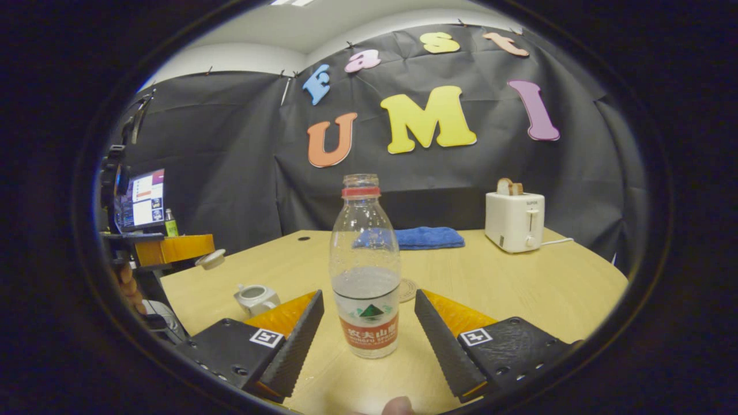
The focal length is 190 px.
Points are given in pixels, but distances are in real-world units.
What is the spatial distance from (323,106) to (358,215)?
1055 mm

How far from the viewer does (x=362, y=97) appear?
74.0 centimetres

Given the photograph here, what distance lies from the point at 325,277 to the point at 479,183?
626 mm

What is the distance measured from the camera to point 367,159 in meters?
0.802

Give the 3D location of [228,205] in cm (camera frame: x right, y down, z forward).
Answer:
(-83.5, -13.6, 92.3)

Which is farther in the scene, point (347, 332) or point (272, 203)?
point (272, 203)

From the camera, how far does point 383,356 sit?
171 millimetres

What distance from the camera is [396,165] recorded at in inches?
29.43

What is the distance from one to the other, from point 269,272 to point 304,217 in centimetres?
58.6

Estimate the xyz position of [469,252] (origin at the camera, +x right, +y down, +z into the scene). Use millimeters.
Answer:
(275, 81, 452)

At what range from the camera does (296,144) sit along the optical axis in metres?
0.950

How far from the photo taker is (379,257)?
0.483 feet

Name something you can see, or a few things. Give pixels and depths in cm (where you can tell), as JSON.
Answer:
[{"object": "table", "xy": [519, 288], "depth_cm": 23.6}, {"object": "lid", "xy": [210, 259]}]

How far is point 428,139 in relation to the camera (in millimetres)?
653

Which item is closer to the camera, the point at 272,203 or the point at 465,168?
the point at 465,168

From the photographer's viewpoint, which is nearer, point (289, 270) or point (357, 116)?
point (289, 270)

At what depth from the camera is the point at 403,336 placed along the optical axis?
0.679 ft

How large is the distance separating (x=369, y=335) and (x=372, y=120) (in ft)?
2.928
